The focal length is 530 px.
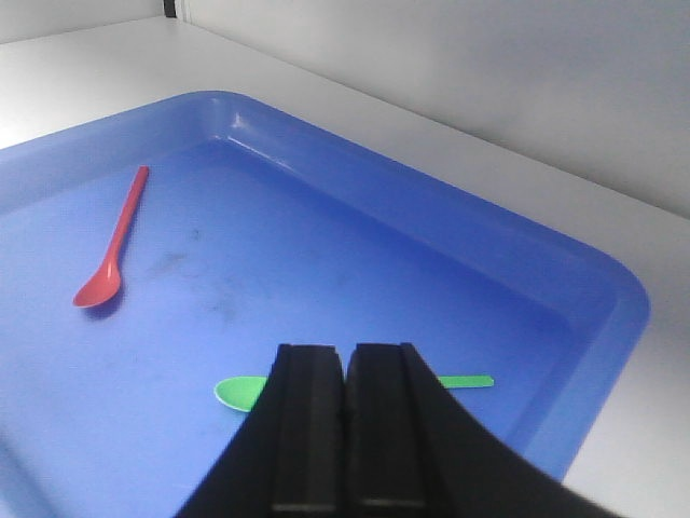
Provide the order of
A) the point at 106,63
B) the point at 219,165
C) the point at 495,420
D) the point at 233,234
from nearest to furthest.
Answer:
1. the point at 495,420
2. the point at 233,234
3. the point at 219,165
4. the point at 106,63

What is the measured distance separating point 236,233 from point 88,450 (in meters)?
0.140

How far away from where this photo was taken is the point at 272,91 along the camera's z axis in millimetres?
492

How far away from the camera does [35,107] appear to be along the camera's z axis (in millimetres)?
419

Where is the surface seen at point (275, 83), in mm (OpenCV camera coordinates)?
(-67, -152, 510)

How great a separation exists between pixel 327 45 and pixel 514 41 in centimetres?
19.2

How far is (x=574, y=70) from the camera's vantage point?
378 millimetres

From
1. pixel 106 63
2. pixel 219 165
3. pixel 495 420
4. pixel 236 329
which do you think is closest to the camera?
pixel 495 420

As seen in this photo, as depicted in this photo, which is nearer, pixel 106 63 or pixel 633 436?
pixel 633 436

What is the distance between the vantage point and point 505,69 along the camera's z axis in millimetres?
411

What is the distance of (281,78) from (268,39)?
7.3 cm

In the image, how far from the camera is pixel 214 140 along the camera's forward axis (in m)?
0.386

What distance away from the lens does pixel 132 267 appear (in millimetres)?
275

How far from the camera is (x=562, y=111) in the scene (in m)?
0.395

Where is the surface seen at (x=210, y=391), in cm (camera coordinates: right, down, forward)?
(-5.5, 6.0, 22.0)

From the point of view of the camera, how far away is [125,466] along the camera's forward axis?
0.191 meters

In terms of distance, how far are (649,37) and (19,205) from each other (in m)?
0.388

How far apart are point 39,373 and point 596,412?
215mm

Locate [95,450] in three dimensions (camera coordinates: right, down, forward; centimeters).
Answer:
(-9.0, 7.4, 19.4)

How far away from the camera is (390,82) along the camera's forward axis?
1.597ft

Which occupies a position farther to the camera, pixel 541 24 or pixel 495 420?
pixel 541 24

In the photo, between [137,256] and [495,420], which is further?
[137,256]

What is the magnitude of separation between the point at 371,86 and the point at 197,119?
0.190m
